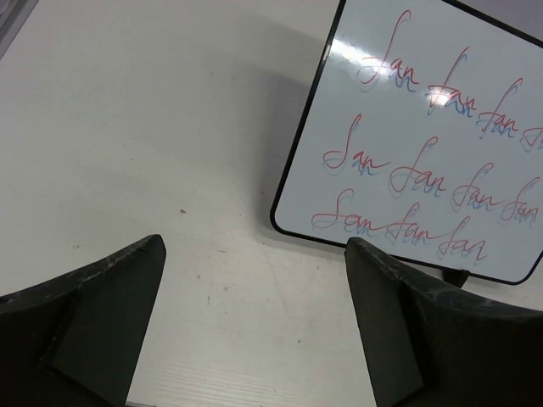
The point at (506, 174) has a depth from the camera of 426 mm.
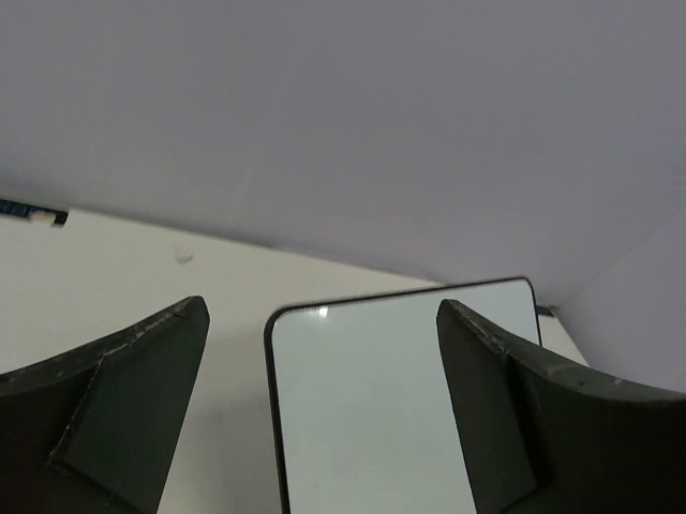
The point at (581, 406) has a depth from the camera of 62 mm.
